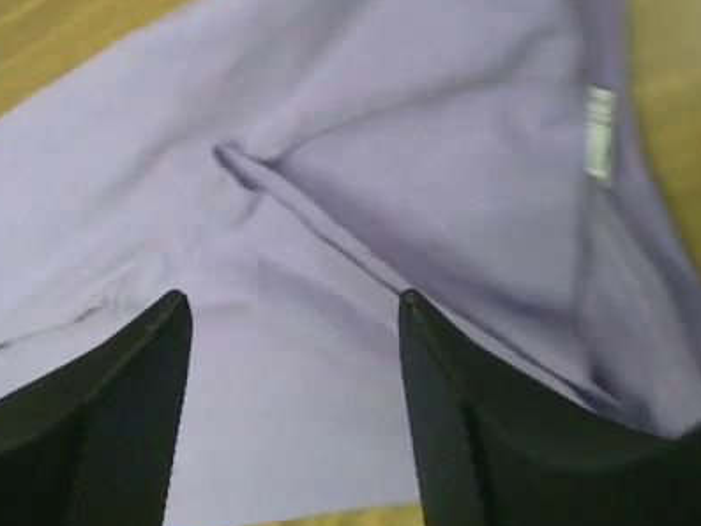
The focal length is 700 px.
Of the spot at (x=384, y=129) and the spot at (x=166, y=210), the more distant from the viewpoint is the spot at (x=166, y=210).
The distance between the lens and the spot at (x=542, y=46) is 20.0cm.
The camera's distance to the spot at (x=186, y=318) comes out to 14.6cm.
From the viewpoint of this photo, the spot at (x=191, y=364) is 31.4cm away.
